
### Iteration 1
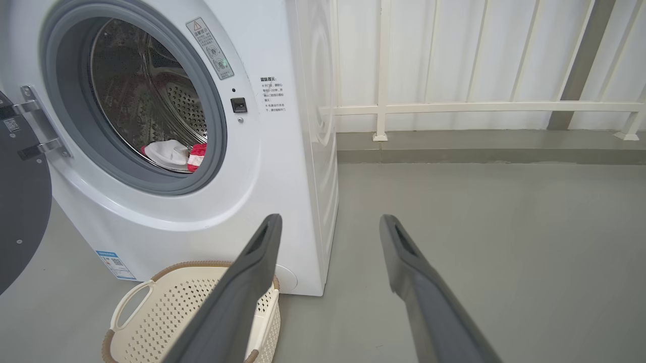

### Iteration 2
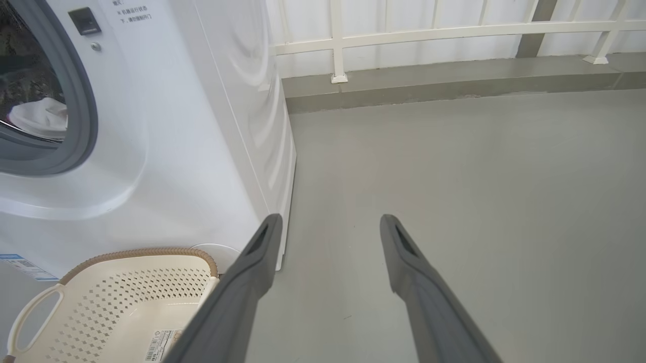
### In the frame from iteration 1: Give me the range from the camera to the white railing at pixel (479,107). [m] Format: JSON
{"value_m": 1.089}

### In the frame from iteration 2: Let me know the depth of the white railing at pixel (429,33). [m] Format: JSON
{"value_m": 0.938}

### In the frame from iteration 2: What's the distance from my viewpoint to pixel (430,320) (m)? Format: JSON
{"value_m": 0.063}

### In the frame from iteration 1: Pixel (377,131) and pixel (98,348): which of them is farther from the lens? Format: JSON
{"value": "pixel (377,131)"}

